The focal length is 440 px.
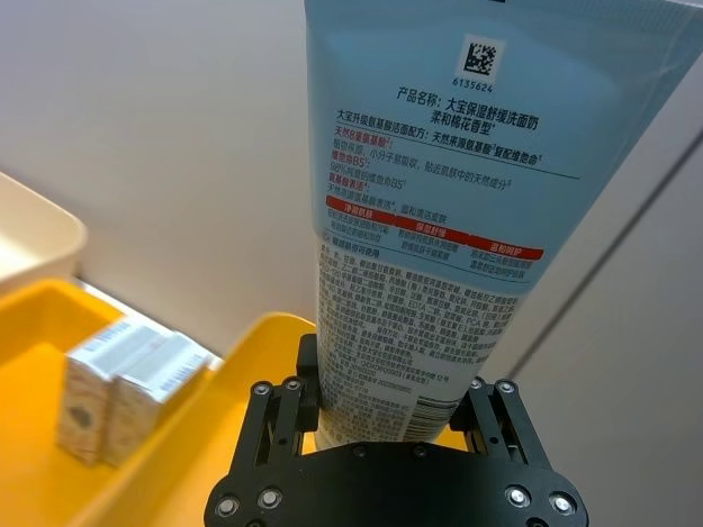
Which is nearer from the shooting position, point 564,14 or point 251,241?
point 564,14

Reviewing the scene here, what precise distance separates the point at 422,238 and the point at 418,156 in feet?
0.067

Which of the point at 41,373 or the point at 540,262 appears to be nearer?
the point at 540,262

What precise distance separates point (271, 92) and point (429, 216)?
0.304 metres

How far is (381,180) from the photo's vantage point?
102 millimetres

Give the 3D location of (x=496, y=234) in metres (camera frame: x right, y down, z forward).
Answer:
(0.033, -0.007, 0.101)

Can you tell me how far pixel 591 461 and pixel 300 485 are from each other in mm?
405

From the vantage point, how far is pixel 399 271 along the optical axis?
11.4 cm

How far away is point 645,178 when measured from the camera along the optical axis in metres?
0.314

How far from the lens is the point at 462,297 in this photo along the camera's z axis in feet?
0.371

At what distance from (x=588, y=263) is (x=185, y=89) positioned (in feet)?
1.211

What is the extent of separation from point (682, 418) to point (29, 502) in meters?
0.510

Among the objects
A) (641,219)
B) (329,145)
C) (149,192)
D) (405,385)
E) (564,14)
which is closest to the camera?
(564,14)

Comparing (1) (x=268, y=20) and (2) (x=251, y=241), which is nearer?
(1) (x=268, y=20)

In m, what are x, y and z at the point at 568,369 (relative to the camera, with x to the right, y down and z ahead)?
(0.191, 0.093, 0.386)

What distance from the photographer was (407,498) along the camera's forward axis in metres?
0.110

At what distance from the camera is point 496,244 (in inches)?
4.02

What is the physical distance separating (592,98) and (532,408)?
38.9 cm

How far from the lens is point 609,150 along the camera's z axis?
0.087m

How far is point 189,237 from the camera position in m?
0.443

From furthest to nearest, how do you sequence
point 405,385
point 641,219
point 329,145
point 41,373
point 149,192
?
point 149,192 → point 41,373 → point 641,219 → point 405,385 → point 329,145

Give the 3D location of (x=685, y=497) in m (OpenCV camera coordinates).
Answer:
(0.306, 0.215, 0.401)

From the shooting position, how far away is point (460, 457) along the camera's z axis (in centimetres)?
11.7
